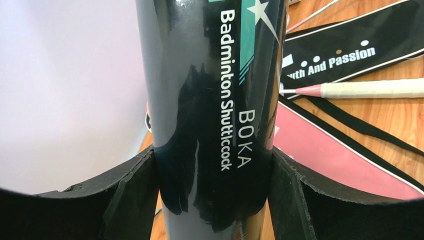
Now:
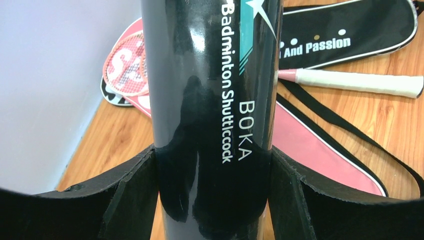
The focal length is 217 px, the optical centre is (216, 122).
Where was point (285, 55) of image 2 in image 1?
[309, 73]
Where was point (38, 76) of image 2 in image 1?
[96, 116]
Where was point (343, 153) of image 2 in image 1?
[380, 164]
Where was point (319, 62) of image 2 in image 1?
[344, 75]
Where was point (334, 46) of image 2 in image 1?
[358, 57]
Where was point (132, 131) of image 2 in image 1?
hidden
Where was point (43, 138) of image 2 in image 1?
[99, 168]
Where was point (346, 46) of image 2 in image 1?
[371, 55]
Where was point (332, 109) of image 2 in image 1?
[364, 120]
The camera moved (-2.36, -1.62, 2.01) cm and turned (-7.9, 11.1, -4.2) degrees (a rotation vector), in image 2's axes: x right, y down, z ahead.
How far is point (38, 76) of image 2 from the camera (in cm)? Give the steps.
In image 1: (96, 116)
Lens distortion: small
With the camera's turn undone = (96, 116) rotated by (7.9, -11.1, 4.2) degrees = (33, 71)
Parallax in x = 33 - 38 = -5 px, too small to triangulate
Depth ~ 50.3 cm
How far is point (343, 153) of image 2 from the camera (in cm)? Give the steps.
In image 1: (380, 164)
Lens distortion: small
With the camera's turn undone = (380, 164) rotated by (7.9, -11.1, 4.2) degrees = (318, 140)
Parallax in x = 318 - 343 = -25 px
Pixels from centre = 318 - 216 = 102 px
Depth = (focal length * move right - pixels from centre * move ahead) / parallax = (217 * (-2.36) - 102 * 2.01) / (-25) = (-512.12 - 205.02) / (-25) = -717.14 / (-25) = 28.7 cm
